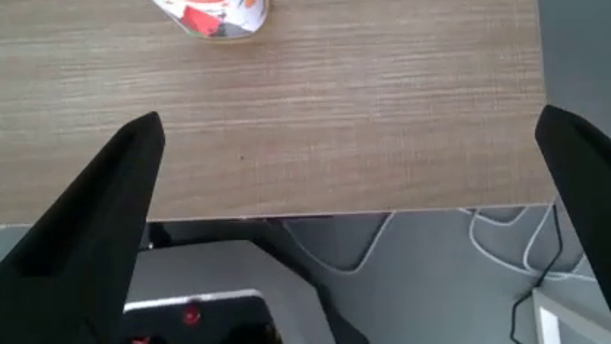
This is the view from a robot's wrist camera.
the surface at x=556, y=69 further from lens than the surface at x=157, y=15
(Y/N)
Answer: Y
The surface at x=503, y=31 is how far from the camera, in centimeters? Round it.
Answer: 33
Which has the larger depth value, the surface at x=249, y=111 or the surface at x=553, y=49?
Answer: surface at x=553, y=49
